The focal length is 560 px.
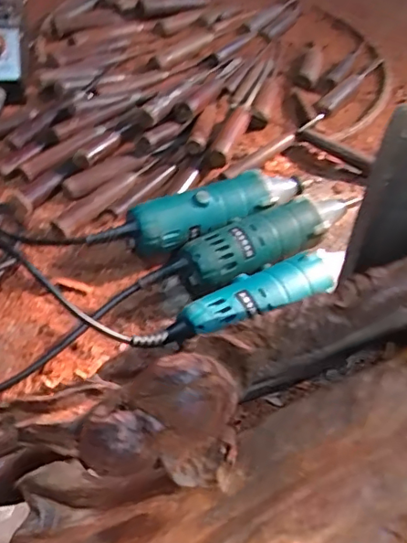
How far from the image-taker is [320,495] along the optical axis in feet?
0.497

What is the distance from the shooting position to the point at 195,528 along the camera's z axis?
162 millimetres

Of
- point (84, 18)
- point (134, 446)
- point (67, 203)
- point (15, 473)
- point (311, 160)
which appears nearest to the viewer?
point (134, 446)

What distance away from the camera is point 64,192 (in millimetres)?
597

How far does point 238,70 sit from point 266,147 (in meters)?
0.198

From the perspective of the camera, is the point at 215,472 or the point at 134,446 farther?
the point at 215,472

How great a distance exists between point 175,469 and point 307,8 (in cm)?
106.6

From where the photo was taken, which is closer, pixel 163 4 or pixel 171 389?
pixel 171 389

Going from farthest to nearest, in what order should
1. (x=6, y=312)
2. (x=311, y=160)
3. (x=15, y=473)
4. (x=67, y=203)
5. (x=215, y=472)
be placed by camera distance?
(x=311, y=160) → (x=67, y=203) → (x=6, y=312) → (x=15, y=473) → (x=215, y=472)

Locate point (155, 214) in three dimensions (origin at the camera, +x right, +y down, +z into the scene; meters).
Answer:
(-0.045, -0.053, 0.527)

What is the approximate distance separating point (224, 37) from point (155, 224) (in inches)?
19.76

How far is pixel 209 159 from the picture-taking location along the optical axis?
641 millimetres

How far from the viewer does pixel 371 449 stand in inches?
6.04

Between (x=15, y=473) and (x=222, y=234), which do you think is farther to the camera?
(x=222, y=234)

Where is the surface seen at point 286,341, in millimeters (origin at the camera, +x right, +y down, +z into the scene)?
(28, 24, 188)

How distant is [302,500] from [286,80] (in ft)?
2.451

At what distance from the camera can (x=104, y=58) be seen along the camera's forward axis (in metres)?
0.798

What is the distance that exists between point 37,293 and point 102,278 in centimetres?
6.2

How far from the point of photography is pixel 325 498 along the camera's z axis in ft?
0.492

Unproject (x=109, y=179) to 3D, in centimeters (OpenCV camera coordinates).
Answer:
(-10.3, -9.9, 60.9)

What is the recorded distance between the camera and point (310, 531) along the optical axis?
14.6 centimetres

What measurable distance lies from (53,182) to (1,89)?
17.1cm

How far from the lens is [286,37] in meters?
0.937
